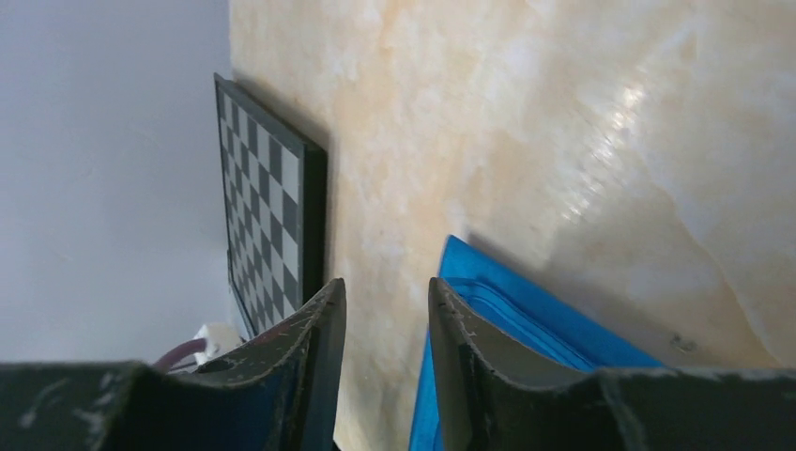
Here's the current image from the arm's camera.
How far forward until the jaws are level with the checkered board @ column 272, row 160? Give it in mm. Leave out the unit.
187
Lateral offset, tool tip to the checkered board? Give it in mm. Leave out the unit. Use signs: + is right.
-102
